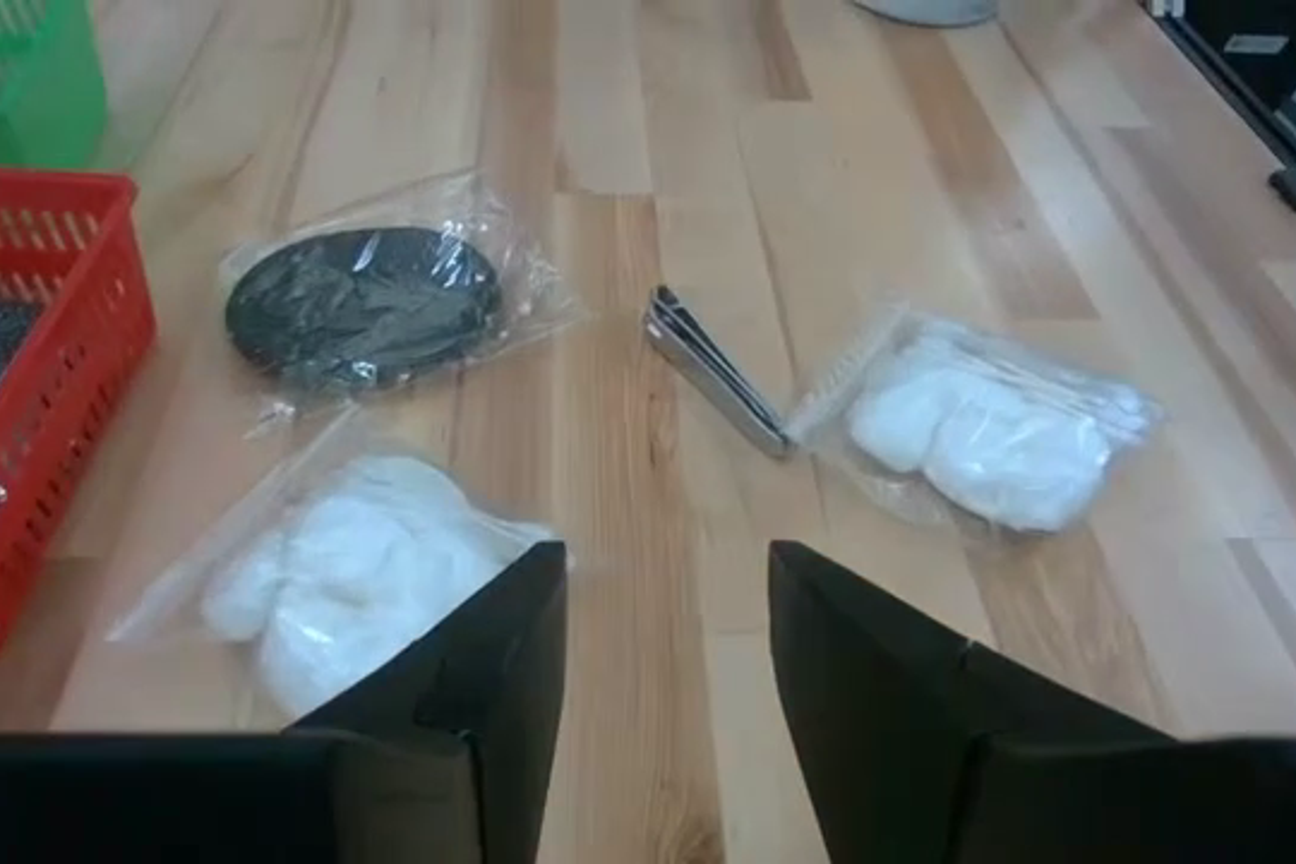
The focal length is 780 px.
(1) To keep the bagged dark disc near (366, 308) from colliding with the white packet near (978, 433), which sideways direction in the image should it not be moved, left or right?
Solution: right
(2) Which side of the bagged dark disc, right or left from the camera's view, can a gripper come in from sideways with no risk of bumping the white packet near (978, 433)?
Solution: left
